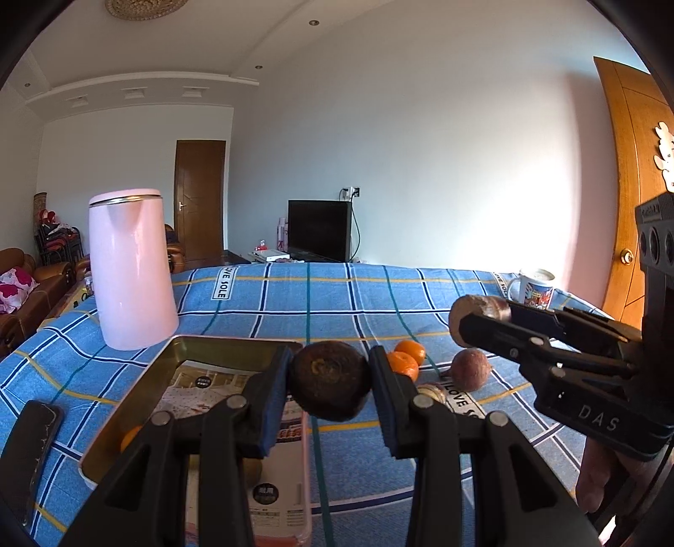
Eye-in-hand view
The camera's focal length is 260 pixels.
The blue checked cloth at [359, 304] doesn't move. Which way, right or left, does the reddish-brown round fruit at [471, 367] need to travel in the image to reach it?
Left
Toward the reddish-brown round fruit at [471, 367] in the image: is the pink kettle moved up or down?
Down
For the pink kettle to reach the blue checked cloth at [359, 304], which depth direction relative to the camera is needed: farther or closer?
Farther
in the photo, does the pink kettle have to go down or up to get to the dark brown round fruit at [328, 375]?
Down
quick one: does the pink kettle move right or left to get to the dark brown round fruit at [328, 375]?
Right
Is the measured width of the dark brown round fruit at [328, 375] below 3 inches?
Yes
